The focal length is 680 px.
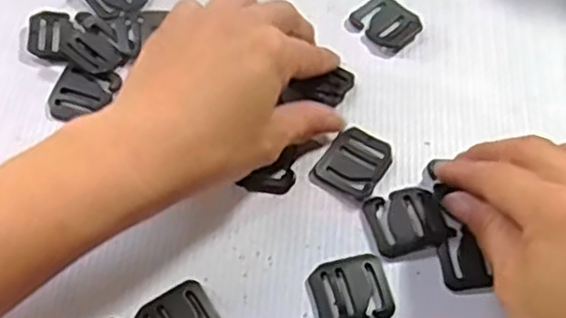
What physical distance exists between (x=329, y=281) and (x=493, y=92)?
14.4 centimetres

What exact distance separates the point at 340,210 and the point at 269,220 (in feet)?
0.114

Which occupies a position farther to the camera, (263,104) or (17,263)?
(263,104)

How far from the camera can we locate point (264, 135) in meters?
0.289

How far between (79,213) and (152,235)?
0.077 meters

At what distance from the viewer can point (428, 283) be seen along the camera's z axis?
316 millimetres

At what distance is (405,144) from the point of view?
0.351m

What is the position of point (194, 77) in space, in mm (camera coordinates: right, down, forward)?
(-35, -33, 270)

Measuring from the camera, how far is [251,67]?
0.908ft

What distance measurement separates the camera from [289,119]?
0.310 metres

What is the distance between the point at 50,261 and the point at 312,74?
14.9 centimetres

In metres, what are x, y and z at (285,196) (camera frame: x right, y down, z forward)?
(0.001, 0.018, 0.330)

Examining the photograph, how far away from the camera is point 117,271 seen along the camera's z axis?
30.2cm

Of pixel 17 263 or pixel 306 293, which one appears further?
pixel 306 293

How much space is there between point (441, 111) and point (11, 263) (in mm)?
232

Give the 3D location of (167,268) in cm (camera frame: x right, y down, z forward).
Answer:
(-5.2, 5.0, 30.5)

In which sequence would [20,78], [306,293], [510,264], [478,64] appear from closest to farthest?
[510,264], [306,293], [20,78], [478,64]

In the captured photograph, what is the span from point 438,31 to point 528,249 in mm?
164

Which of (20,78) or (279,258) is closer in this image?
(279,258)

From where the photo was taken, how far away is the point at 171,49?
0.288 metres

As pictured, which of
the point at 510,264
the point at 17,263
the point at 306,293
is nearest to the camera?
the point at 17,263

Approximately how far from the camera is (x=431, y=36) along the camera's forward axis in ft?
1.270

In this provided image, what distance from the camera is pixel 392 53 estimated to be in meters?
0.380
